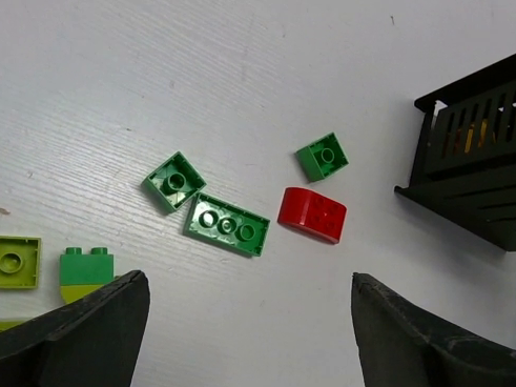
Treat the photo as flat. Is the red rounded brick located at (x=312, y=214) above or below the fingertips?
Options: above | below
above
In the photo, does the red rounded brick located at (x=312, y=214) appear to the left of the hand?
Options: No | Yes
No
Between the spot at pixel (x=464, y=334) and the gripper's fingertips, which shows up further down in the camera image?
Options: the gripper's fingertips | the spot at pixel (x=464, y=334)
the spot at pixel (x=464, y=334)
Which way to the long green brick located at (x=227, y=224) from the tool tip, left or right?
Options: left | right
left
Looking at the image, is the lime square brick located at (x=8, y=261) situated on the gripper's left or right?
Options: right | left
left
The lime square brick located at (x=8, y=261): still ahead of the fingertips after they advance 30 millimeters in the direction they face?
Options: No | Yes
Yes
